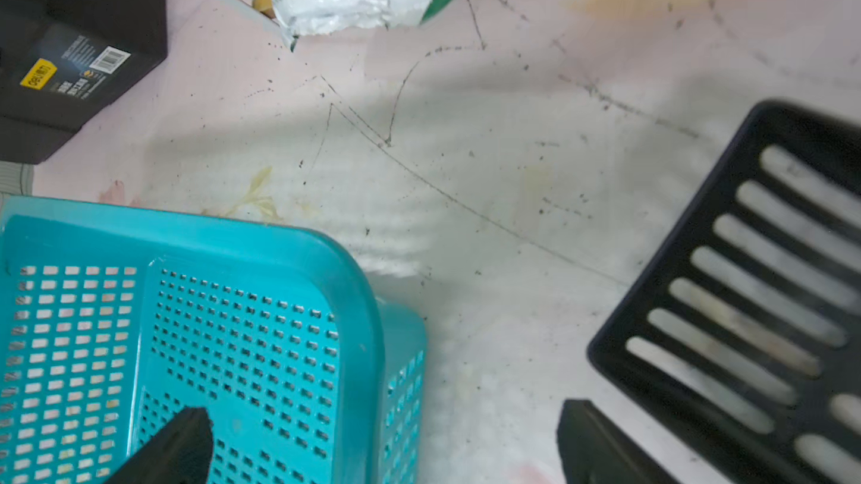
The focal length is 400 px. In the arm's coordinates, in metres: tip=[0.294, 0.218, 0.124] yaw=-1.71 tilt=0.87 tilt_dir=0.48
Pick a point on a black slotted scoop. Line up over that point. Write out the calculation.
Black slotted scoop: at (776, 337)
Spot straight below the gripper: (518, 360)
Offset right in the image ≈ 0.088 m
Offset up in the image ≈ 0.016 m
Image right, in the arm's axes = (cos(yaw), sin(yaw)) = (cos(-1.71), sin(-1.71)) = (-0.139, -0.990)
Image up, in the arm's axes = (-sin(yaw), cos(yaw)) = (0.990, -0.139)
Move = offset right × image right + offset up × image up = 0.088 × (-0.139, -0.990) + 0.016 × (0.990, -0.139) = (0.004, -0.089) m
New position = tip + move = (0.294, 0.218) + (0.004, -0.089) = (0.298, 0.129) m
Length of the move = √(0.004² + (-0.089)²) = 0.089 m
Already lined up (within 0.02 m)? 0.089 ≥ 0.02, so no
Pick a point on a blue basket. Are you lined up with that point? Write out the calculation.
Blue basket: at (150, 313)
Spot straight below the gripper: (518, 360)
Offset right in the image ≈ -0.321 m
Offset up in the image ≈ 0.008 m
Image right, in the arm's axes = (cos(yaw), sin(yaw)) = (cos(-1.71), sin(-1.71)) = (-0.139, -0.990)
Image up, in the arm's axes = (-sin(yaw), cos(yaw)) = (0.990, -0.139)
Move = offset right × image right + offset up × image up = -0.321 × (-0.139, -0.990) + 0.008 × (0.990, -0.139) = (0.053, 0.317) m
New position = tip + move = (0.294, 0.218) + (0.053, 0.317) = (0.347, 0.535) m
Length of the move = √(0.053² + 0.317²) = 0.321 m
Lined up (within 0.02 m)? 0.321 ≥ 0.02, so no
